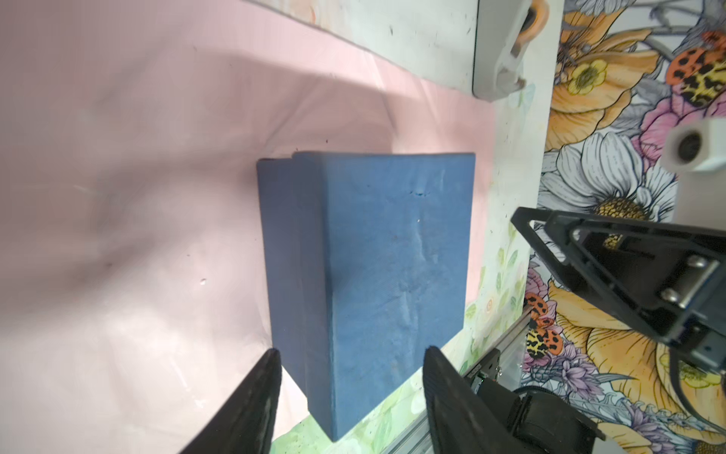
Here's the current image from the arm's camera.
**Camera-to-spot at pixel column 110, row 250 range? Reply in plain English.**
Around 11.9 cm.

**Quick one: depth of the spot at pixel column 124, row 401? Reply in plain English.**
I'd estimate 13.0 cm.

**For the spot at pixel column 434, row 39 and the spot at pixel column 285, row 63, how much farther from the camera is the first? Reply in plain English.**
Close to 9.2 cm.

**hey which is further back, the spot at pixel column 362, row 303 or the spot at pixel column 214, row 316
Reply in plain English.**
My answer is the spot at pixel column 214, row 316.

